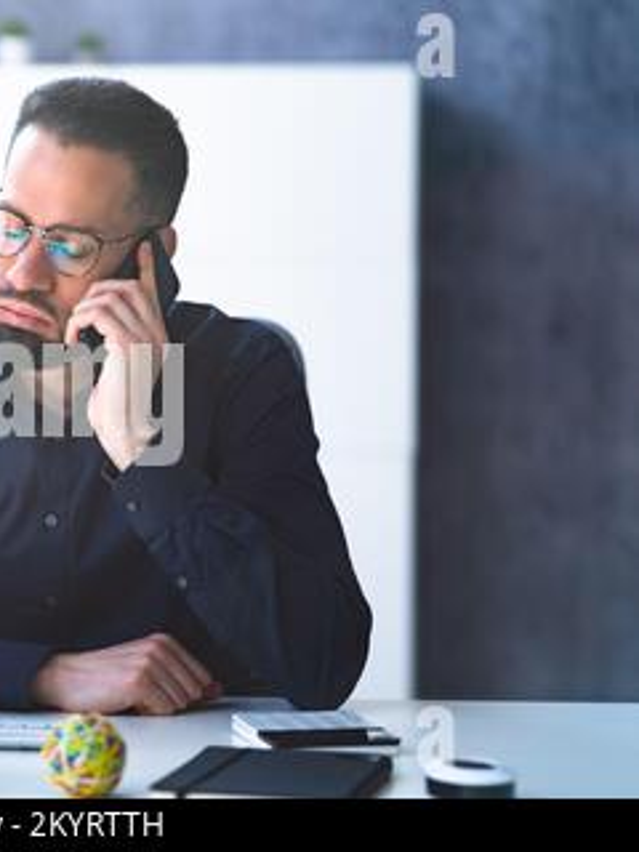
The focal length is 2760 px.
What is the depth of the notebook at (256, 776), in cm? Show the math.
Endpoints: (158, 779), (390, 780)
Actual span ≈ 14.7 cm
Span in pixels = √((390 - 158)² + (780 - 779)²) = 232 px
Depth = focal length × actual span / span in pixels = 2760 × 14.7 / 232 = 174.9 cm
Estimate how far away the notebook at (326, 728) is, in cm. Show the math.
Endpoints: (233, 734), (395, 734)
Actual span ≈ 11.0 cm
Span in pixels = 395 - 233 = 162 px
Depth = focal length × actual span / span in pixels = 2760 × 11.0 / 162 = 187.4 cm
